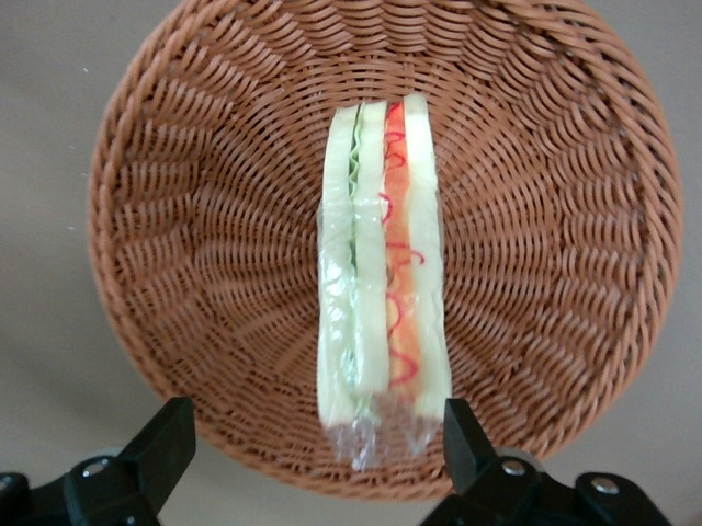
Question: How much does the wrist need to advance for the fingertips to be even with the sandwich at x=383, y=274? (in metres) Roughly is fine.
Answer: 0.01 m

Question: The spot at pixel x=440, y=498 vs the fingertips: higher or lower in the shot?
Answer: lower

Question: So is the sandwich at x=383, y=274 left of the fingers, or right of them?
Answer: right

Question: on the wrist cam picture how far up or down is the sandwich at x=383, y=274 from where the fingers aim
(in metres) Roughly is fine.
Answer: up: 0.05 m

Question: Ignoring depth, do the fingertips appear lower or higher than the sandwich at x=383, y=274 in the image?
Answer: lower

